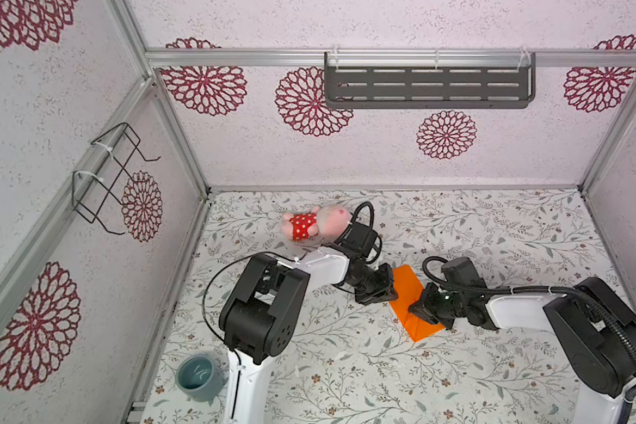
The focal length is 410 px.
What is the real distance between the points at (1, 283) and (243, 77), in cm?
65.0
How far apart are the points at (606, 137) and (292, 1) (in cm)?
89.5
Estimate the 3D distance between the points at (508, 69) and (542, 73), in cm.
7.9
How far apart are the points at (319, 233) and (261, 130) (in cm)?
33.7
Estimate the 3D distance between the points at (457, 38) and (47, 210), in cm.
88.3
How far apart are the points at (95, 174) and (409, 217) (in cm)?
75.1
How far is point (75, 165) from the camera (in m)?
0.755
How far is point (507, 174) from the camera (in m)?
1.260
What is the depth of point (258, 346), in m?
0.559
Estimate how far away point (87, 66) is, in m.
0.783
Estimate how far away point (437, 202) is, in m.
1.207
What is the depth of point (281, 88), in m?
1.027
